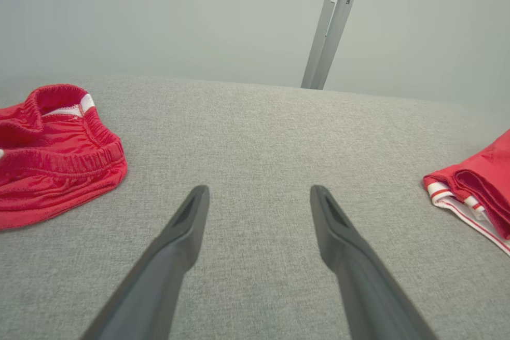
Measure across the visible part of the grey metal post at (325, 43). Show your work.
Real size: about 7.0 cm
Edges: (313, 39), (337, 47)
Apparent size = sqrt((337 - 313)^2 + (47 - 39)^2) = 25 px
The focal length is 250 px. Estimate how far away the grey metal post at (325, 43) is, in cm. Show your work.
Distance = focal length * real size / apparent size = 250 * 7.0 / 25 = 70.0 cm
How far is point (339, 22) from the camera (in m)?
0.640
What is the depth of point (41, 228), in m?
0.169
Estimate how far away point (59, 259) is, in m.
0.157
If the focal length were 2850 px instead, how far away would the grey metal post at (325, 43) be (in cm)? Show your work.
Distance = focal length * real size / apparent size = 2850 * 7.0 / 25 = 798.0 cm
